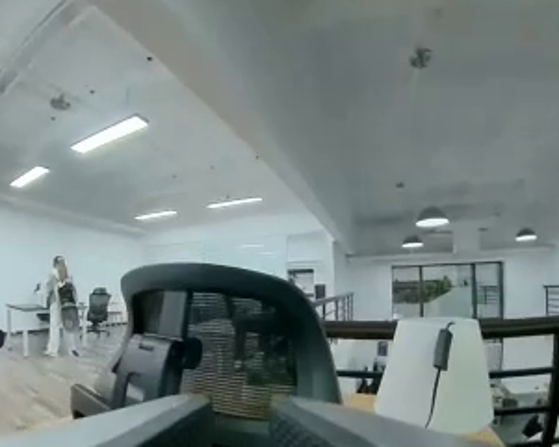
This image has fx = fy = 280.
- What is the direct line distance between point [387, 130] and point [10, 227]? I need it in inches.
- Close to 268.0 inches.
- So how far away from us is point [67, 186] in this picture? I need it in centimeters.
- Point [67, 186] sits about 493.9 centimeters away.
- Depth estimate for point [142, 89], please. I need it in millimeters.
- That's 2945 millimeters.
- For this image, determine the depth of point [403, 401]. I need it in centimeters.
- The camera is 38.7 centimeters from point [403, 401].
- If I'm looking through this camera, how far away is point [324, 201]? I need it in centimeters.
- Maybe 338.2 centimeters.
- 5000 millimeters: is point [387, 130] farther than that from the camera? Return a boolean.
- false
